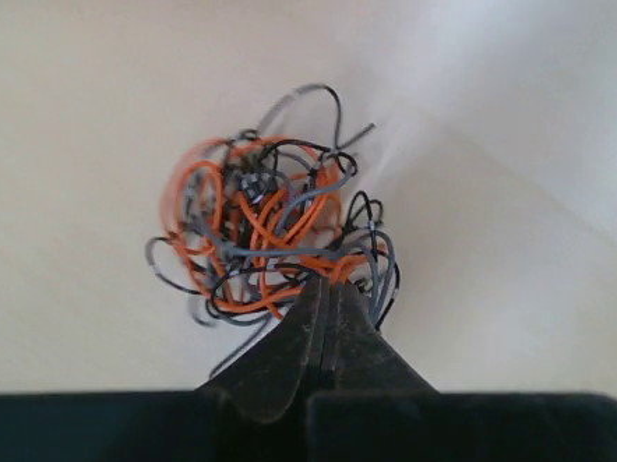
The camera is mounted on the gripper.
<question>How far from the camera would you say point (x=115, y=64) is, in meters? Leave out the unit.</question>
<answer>0.231</answer>
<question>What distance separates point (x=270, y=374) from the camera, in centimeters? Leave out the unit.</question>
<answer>8.5</answer>
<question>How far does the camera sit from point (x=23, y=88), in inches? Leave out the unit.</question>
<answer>9.4</answer>
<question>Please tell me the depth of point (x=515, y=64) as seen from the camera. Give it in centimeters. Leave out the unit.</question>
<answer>20.0</answer>
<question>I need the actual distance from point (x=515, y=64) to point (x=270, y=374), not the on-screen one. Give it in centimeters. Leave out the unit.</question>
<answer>16.6</answer>
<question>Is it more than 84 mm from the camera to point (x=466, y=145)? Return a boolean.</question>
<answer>true</answer>
